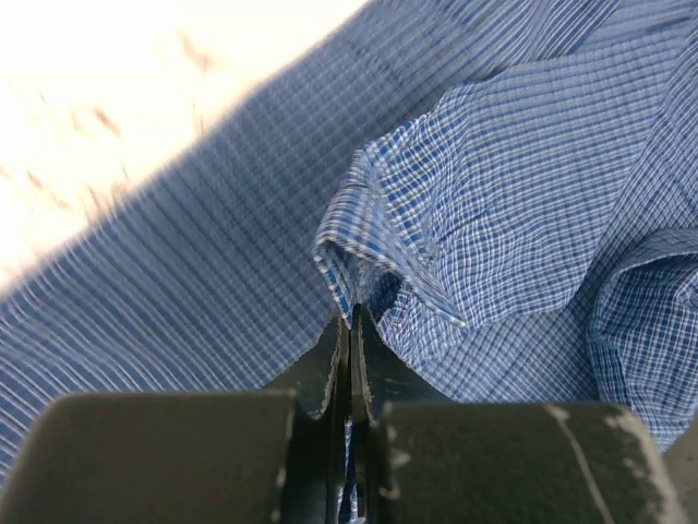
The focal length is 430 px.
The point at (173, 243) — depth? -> The camera sees the point at (173, 243) at a depth of 23.0 cm.
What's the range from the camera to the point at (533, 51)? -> The distance from the camera to the point at (533, 51) is 27.2 cm.
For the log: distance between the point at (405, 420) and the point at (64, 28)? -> The point at (405, 420) and the point at (64, 28) are 27.2 cm apart.
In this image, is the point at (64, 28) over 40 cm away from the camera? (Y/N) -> N
